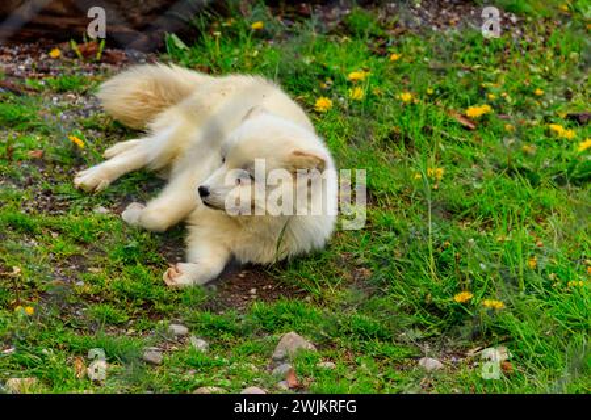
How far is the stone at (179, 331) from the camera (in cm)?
351.2
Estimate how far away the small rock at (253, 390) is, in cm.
315.8
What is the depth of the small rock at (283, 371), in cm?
332.7
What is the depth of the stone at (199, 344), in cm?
344.3
